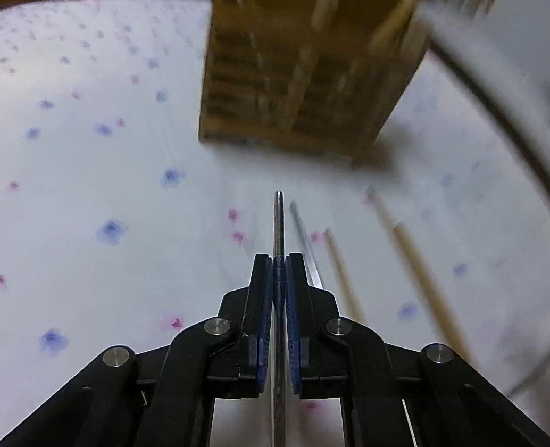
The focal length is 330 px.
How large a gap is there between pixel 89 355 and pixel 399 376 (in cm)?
15.6

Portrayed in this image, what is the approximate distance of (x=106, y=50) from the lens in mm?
289

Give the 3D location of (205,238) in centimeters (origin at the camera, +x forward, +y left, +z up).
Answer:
(20.7, 4.5, -1.0)

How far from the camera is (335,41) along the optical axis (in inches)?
7.16

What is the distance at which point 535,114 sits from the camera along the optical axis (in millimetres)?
407

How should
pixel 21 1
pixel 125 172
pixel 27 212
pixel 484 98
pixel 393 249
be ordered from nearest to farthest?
pixel 27 212
pixel 125 172
pixel 393 249
pixel 484 98
pixel 21 1

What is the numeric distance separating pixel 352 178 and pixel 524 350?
0.229 metres

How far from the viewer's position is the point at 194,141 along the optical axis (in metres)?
0.250

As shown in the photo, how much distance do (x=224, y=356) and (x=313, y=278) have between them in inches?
5.39

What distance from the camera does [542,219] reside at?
32.0 centimetres

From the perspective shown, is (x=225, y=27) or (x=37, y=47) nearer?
(x=225, y=27)

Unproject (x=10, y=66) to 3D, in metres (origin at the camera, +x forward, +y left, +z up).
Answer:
(0.240, 0.292, 0.159)

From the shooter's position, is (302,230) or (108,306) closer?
(108,306)

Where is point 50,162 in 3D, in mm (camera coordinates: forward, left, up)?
(201, 168, 40)

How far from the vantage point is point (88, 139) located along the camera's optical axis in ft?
0.729

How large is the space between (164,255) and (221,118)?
0.112 m

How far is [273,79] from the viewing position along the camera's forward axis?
209mm

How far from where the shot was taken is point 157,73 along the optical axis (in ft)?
0.938

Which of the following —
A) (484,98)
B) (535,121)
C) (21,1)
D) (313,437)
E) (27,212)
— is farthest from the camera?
(21,1)

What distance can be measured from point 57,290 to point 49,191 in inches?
2.92

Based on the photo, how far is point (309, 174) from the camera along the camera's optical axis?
0.858 feet

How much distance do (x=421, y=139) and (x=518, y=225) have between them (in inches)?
6.15

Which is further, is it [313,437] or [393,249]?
[393,249]
